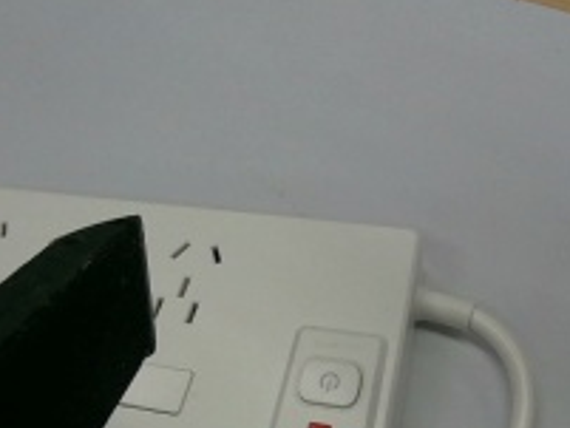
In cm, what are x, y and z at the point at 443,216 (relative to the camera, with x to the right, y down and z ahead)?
(6.4, 0.1, 24.3)

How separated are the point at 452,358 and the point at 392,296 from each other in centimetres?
3.3

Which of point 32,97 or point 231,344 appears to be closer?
point 231,344

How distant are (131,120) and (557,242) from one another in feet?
0.680

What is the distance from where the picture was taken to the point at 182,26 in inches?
14.05

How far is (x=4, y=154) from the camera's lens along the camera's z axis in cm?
31.7

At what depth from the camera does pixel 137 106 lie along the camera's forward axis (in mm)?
321

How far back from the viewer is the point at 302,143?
28.3cm

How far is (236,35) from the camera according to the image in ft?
1.124

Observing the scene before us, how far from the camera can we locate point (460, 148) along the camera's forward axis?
0.262m

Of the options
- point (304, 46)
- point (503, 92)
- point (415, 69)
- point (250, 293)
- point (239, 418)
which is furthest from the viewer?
point (304, 46)

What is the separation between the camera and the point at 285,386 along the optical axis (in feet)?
0.612

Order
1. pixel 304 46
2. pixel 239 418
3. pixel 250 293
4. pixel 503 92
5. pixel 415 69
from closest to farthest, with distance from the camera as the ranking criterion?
pixel 239 418
pixel 250 293
pixel 503 92
pixel 415 69
pixel 304 46

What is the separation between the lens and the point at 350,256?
0.211 m

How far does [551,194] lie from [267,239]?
0.116m

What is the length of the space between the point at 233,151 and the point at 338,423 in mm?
148

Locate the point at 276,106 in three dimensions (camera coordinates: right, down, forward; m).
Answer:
(-0.003, -0.052, 0.302)

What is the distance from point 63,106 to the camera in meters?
0.332

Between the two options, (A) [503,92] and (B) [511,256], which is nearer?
(B) [511,256]

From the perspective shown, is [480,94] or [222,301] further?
[480,94]

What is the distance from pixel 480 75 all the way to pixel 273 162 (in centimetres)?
10.9

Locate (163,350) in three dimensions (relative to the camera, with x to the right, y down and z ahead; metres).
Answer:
(-0.038, 0.043, 0.204)

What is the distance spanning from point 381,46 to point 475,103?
64mm
